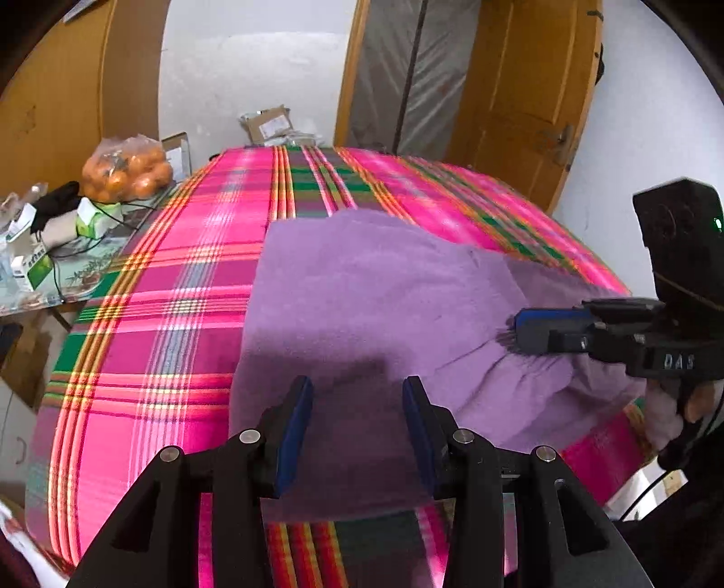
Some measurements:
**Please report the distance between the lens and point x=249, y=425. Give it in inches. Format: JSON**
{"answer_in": 4.5}

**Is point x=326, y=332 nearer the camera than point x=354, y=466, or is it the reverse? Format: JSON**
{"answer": "point x=354, y=466"}

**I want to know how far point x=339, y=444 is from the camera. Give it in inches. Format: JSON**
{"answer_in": 4.4}

